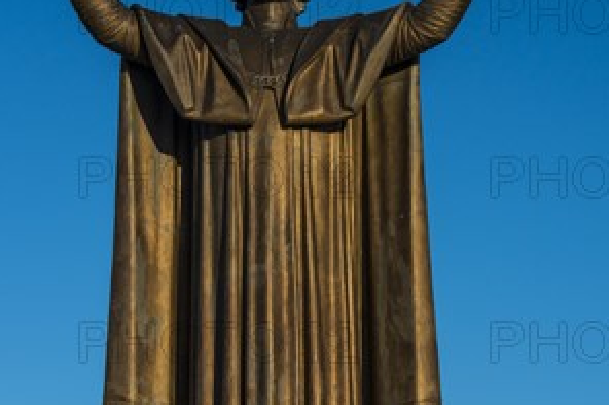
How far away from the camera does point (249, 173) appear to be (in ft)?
49.2

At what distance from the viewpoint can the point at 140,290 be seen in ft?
49.8

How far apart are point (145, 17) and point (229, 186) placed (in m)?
1.51

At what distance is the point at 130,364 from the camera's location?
49.3 ft

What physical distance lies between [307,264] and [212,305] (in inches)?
30.7

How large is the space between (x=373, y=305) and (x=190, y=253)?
148cm

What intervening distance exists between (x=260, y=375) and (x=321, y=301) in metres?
0.77

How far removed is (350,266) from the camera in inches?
597

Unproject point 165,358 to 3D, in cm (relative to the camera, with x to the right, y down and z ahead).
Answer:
(-107, 120, 1515)

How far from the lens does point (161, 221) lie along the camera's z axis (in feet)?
50.4

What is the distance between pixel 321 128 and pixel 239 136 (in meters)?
0.64

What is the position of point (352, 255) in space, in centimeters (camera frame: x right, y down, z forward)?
(37, 41, 1524)

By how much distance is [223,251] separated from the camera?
14942 millimetres

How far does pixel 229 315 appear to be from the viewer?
14.8 metres

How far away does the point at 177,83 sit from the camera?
592 inches

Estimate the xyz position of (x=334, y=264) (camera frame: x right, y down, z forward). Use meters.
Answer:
(0.23, 0.47, 15.04)

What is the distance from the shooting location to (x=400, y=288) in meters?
15.2

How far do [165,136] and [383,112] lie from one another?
5.69 ft
